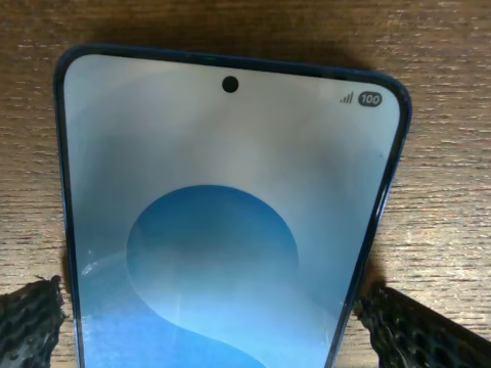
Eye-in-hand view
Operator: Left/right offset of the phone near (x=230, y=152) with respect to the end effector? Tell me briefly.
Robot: It comes to 3 mm right.
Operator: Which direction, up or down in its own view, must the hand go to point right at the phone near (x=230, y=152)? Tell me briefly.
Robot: The gripper should go up.
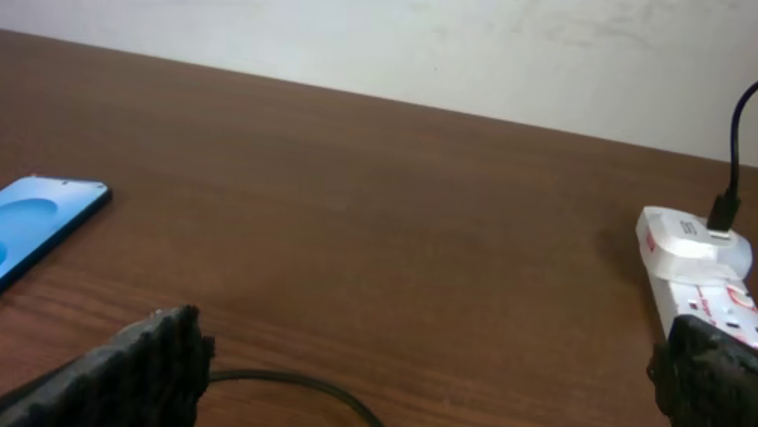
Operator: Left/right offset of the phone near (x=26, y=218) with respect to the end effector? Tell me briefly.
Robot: It comes to 297 mm left.
